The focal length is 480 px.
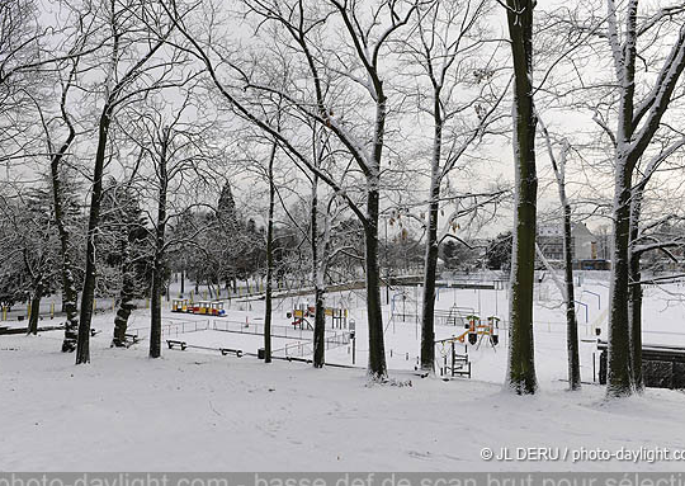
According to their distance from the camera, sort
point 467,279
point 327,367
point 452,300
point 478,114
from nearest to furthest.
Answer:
point 478,114 < point 327,367 < point 452,300 < point 467,279

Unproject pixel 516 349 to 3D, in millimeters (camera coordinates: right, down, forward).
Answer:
(2966, 1810, 8231)

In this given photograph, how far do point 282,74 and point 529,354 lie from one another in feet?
31.7

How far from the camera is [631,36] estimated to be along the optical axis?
919 cm

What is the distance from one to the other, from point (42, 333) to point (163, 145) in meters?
17.5

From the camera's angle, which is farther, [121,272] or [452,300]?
[452,300]

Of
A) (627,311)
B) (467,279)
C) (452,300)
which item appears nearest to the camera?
(627,311)

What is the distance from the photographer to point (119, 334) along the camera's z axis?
21.1 m

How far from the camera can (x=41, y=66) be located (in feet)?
37.2

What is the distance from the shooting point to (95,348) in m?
18.8

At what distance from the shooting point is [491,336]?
2946 cm

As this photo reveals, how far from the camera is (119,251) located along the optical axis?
20932mm

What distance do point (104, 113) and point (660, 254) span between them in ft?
52.3

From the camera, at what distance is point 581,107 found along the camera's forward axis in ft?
35.7

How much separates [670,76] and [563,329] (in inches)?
1260

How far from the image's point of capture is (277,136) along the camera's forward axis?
36.4ft

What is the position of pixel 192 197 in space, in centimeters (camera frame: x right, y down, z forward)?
(-523, -159, 1674)

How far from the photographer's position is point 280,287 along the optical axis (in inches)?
887

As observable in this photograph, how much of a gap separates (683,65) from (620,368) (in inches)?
206

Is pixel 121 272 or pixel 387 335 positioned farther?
pixel 387 335

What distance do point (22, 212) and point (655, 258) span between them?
1792 cm

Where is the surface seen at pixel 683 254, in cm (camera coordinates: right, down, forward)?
(862, 29, 1221)

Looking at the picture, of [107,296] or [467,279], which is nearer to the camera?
[107,296]
